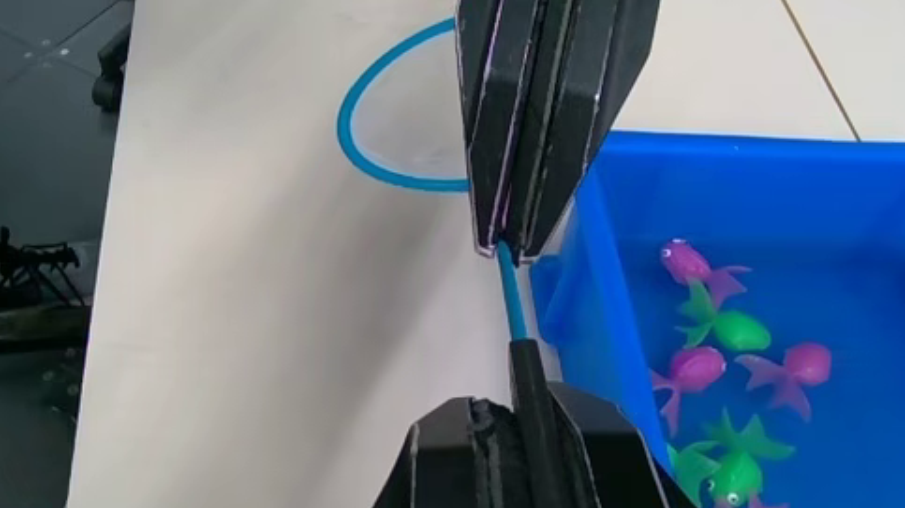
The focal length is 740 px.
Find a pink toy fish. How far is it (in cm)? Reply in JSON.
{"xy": [806, 362], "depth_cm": 28.3}
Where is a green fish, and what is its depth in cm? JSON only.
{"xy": [737, 328], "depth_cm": 28.5}
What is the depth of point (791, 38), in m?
0.438
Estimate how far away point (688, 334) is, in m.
0.284
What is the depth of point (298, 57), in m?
0.366
